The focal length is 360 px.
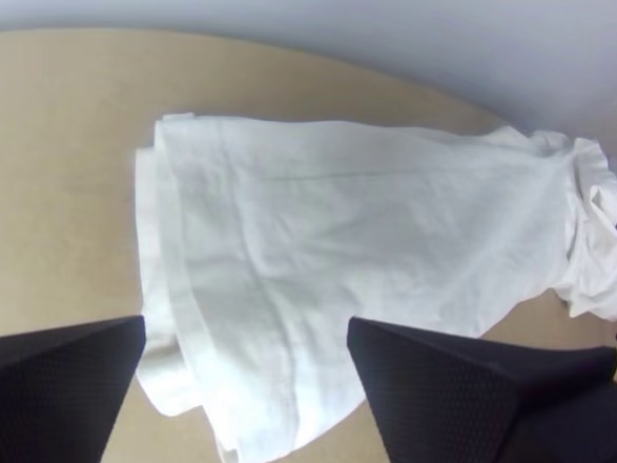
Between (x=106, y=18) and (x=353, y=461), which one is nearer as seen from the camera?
(x=353, y=461)

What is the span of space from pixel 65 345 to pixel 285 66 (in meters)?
0.273

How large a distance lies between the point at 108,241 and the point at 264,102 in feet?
0.486

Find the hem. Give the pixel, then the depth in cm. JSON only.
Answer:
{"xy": [185, 289], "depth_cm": 13.7}

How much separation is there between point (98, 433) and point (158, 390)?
0.205 ft

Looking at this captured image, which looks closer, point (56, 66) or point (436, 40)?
point (56, 66)

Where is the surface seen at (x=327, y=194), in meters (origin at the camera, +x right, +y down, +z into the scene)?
(0.010, -0.019, 0.187)

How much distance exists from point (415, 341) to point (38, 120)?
21.7 centimetres

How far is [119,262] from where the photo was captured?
16.0 cm

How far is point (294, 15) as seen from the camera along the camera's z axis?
0.379 m

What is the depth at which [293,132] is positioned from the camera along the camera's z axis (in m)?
0.190

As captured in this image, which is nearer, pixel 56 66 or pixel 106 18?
pixel 56 66

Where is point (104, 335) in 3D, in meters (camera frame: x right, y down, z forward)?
(-0.048, 0.025, 0.075)

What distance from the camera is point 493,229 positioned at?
25.5cm

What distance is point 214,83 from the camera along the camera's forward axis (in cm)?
23.4

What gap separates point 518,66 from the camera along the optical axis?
550mm

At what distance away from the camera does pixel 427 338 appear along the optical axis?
0.078 m

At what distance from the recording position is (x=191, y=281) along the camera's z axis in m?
0.139
